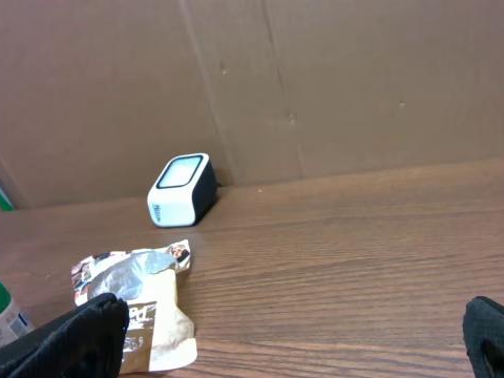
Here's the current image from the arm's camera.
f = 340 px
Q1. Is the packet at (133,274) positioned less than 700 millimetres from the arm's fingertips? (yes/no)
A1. Yes

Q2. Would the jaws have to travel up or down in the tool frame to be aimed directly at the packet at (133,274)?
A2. Down

